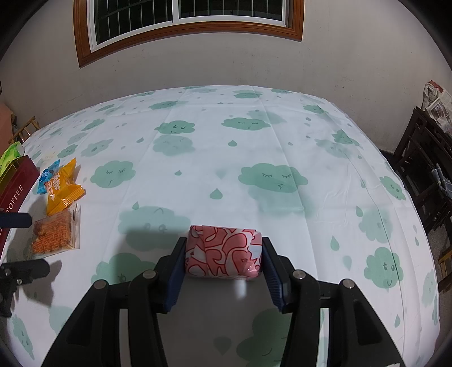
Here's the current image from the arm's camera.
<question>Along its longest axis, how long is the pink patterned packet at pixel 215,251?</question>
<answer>~4.7 centimetres.</answer>
